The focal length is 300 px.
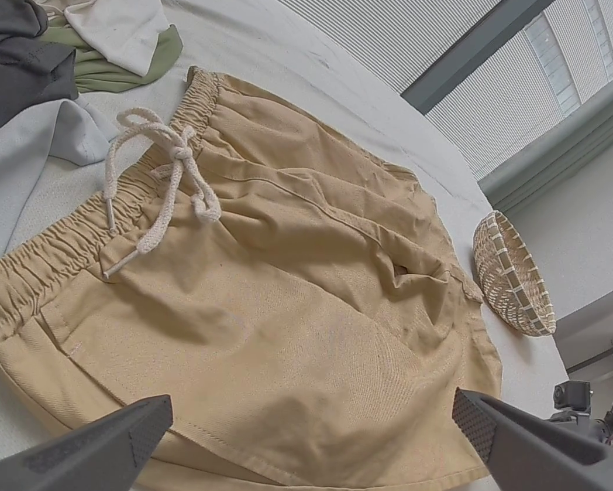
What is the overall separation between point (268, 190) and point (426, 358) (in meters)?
0.223

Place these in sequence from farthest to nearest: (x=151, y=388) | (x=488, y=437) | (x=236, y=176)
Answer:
1. (x=236, y=176)
2. (x=151, y=388)
3. (x=488, y=437)

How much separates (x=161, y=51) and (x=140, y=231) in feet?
0.756

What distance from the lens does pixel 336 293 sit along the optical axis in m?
0.260

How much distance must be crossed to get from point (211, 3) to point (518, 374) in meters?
0.833

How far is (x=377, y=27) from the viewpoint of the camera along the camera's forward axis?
3.565 feet

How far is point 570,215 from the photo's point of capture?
4.902 feet

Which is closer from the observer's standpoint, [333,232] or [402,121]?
[333,232]

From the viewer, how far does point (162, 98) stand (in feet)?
0.828

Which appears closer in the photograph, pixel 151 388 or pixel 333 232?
pixel 151 388

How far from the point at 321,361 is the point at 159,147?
7.16 inches

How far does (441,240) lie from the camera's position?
0.462 m

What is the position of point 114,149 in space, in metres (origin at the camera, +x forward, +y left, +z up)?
(0.160, 0.116, 0.058)

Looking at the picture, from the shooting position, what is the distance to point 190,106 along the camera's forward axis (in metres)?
0.234

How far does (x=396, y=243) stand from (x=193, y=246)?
8.31 inches

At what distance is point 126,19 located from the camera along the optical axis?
8.90 inches

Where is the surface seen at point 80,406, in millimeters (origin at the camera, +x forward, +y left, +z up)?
(100, 96, -68)

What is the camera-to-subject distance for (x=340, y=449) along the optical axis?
15.8 centimetres

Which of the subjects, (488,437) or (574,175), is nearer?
(488,437)

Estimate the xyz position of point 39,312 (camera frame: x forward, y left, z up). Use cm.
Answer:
(11.1, 12.4, -3.1)

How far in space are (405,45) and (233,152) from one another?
1335mm

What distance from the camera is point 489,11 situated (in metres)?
1.028

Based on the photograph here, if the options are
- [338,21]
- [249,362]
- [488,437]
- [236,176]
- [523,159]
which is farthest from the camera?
[523,159]
